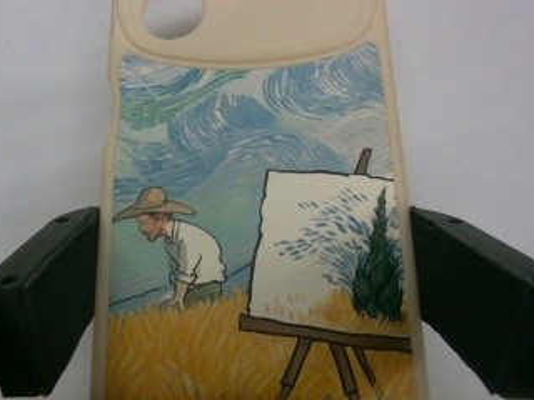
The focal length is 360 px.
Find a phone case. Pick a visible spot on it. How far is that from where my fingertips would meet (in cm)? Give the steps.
Where the fingertips would meet: pixel (252, 224), depth ≈ 11.4 cm
Phone case: pixel (252, 207), depth ≈ 8.4 cm
Ahead = object depth − fingertip depth = 8.4 − 11.4 = -3.0 cm
Right of the fingertips ≈ -0.2 cm
Down from the fingertips ≈ -0.6 cm
Distance = √(ahead² + right² + down²) = √((-3.0)² + (-0.2)² + (-0.6)²) = 3.1 cm
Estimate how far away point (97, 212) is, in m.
0.09
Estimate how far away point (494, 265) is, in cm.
6.4
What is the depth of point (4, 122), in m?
0.14
